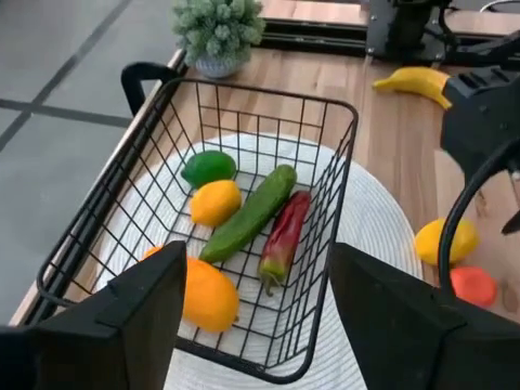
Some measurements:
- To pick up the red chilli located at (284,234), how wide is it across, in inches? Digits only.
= 1.3
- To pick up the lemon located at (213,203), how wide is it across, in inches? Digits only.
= 2.4
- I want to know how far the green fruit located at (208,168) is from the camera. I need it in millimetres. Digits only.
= 440
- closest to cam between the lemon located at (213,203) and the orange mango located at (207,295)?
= orange mango
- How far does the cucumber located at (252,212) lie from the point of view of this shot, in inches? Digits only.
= 15.9
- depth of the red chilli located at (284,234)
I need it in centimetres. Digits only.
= 38.4
